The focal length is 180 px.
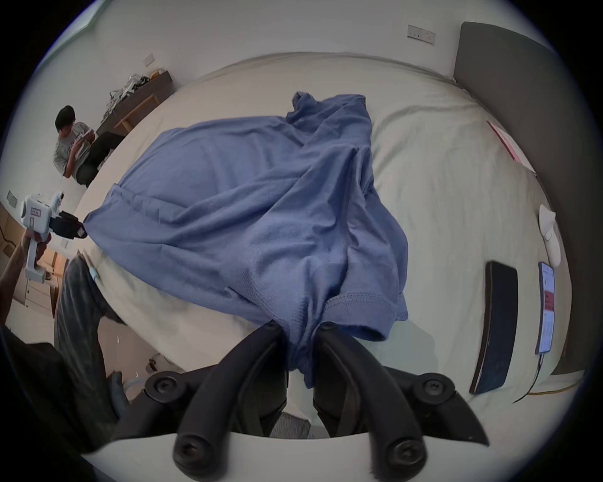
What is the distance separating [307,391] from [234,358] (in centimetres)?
10.9

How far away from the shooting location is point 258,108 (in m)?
0.33

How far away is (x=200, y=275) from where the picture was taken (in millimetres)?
159

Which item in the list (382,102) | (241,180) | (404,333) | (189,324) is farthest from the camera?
(382,102)

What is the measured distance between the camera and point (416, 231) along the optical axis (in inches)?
6.62

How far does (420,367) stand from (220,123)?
46.7cm

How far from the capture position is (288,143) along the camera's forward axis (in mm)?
238

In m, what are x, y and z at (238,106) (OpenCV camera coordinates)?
(-0.165, -0.351, 0.357)

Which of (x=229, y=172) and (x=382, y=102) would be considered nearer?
(x=229, y=172)

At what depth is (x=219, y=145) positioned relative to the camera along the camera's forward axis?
9.69 inches

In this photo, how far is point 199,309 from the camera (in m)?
0.16

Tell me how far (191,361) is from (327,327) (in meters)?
0.17

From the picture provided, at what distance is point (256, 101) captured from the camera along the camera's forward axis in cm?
35.0

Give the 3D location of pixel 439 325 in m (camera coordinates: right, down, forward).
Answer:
(0.136, 0.083, 0.128)

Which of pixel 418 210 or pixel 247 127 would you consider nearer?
pixel 418 210

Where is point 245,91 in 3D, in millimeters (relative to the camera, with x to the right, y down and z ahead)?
(-179, -474, 414)

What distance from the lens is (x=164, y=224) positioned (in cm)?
19.3

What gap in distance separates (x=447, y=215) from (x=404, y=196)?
63 mm

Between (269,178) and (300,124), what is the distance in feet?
0.41

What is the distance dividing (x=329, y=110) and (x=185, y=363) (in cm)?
40.5

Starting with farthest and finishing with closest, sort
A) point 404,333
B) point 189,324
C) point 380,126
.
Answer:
point 380,126 → point 189,324 → point 404,333

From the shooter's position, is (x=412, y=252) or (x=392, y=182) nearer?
(x=412, y=252)

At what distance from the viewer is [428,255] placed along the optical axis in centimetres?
15.6
